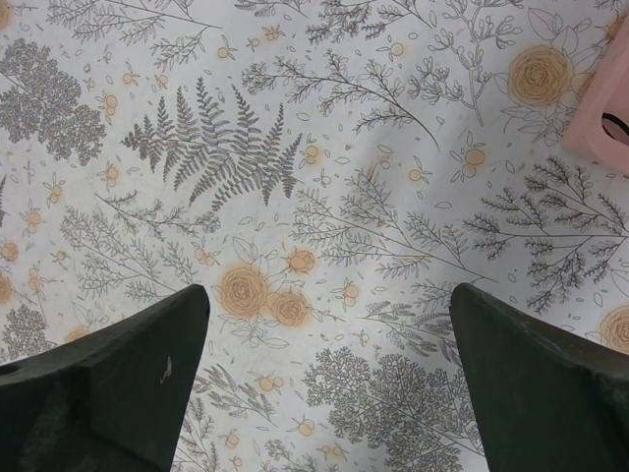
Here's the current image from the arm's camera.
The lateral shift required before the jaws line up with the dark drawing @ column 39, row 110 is 26cm left.
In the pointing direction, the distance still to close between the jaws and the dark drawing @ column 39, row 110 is 25cm.
